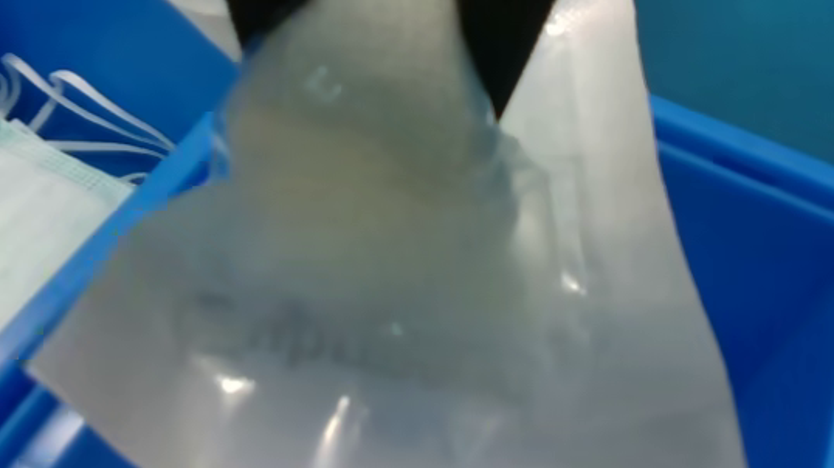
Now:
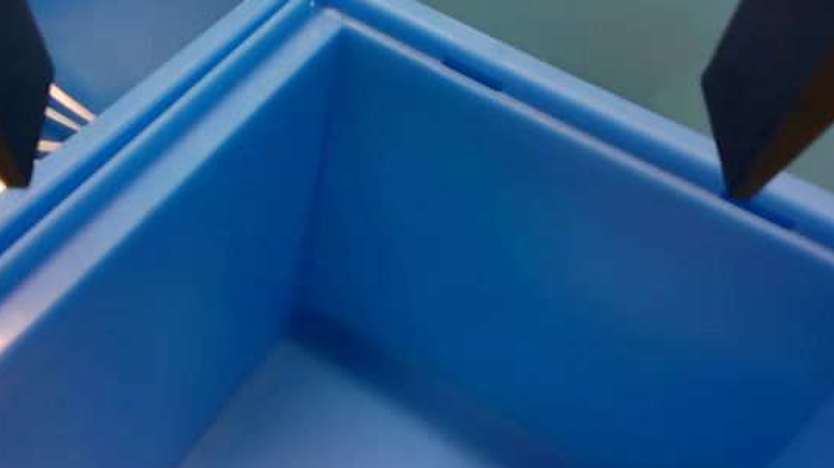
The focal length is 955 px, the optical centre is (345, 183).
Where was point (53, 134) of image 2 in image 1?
[91, 135]
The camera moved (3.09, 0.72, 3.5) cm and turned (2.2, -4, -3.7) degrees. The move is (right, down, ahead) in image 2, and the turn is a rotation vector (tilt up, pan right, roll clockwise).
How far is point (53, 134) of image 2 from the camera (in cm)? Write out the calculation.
In image 1: (91, 135)
Lens distortion: small
Corrected for the turn = (91, 135) rotated by (-2.2, 4, 3.7) degrees = (164, 158)
Parallax in x = 164 − 53 = 111 px
Pixels from centre = 164 − 345 = -181 px
Depth = (focal length × move right − pixels from centre × move ahead) / parallax = (955 × 3.09 − (-181) × 3.5) / 111 = (2950.95 − (-633.5)) / 111 = 3584.45 / 111 = 32.3 cm
